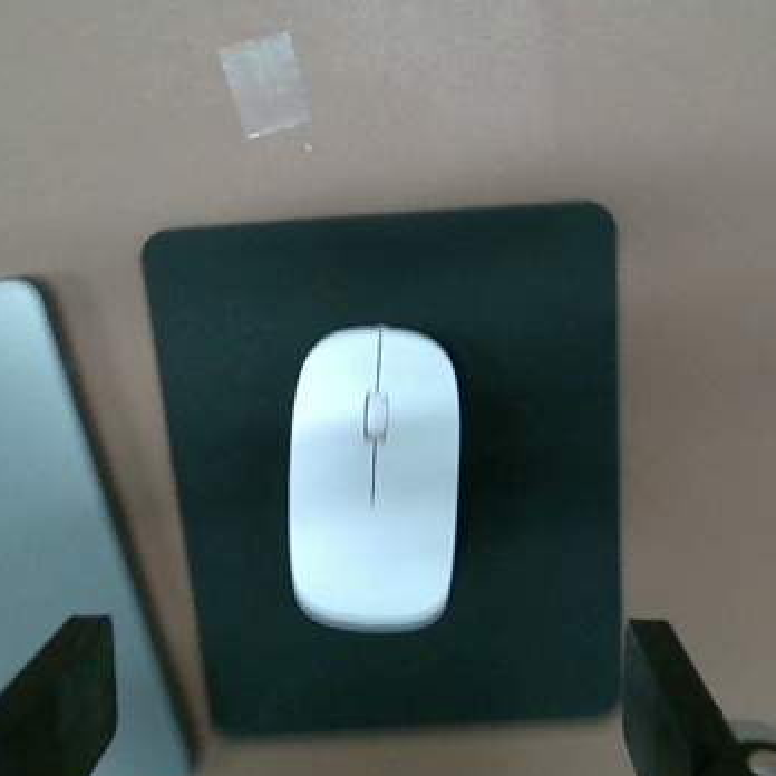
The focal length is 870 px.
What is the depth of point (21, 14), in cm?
27.8
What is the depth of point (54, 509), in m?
0.307
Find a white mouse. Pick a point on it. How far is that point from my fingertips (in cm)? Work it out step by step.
Where the fingertips would meet: pixel (372, 639), depth ≈ 16.4 cm
White mouse: pixel (377, 391), depth ≈ 29.3 cm
Ahead = object depth - fingertip depth = 29.3 - 16.4 = 12.9 cm
Right of the fingertips ≈ -0.6 cm
Down from the fingertips ≈ -3.6 cm
Total distance = √(ahead² + right² + down²) = √(12.9² + (-0.6)² + (-3.6)²) = 13.4 cm
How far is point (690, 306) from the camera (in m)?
0.302
